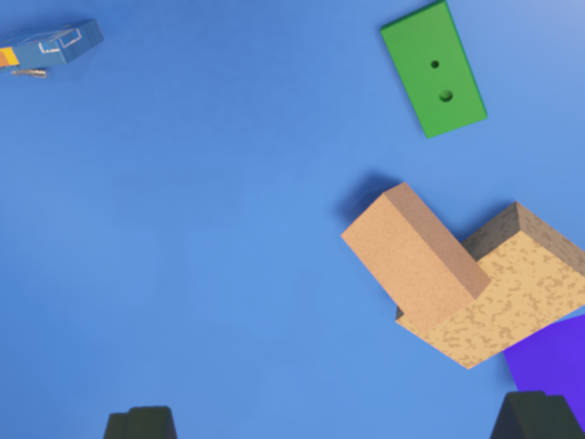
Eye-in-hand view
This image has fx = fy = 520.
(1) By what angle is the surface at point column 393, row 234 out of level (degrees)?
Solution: 28°
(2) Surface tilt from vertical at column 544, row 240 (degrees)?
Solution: 0°
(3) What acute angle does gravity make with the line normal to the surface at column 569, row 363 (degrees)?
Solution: 47°
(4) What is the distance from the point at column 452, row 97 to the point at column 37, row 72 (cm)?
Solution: 26 centimeters
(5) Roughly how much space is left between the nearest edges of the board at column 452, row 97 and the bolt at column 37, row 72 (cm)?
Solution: 21 centimeters
